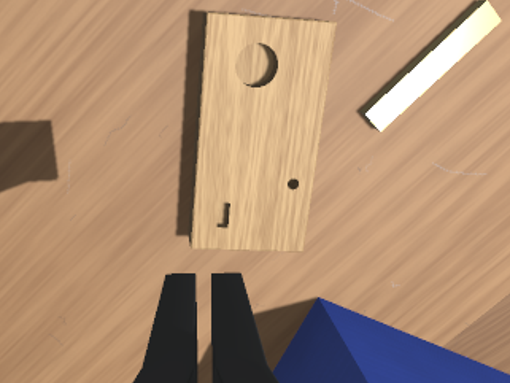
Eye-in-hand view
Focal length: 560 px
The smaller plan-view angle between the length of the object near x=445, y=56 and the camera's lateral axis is 43°.
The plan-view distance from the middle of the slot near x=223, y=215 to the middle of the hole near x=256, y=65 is 6.6 centimeters.
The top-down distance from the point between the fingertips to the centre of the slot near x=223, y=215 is 3.5 centimeters.
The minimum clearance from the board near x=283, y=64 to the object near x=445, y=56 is 2.2 centimeters.
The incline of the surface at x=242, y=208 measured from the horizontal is 0°.
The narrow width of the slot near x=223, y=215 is 0.5 centimeters.
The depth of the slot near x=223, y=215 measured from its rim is 0.6 centimeters.
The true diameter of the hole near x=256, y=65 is 1.8 centimeters.
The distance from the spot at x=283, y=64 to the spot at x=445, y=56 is 7.5 centimeters.
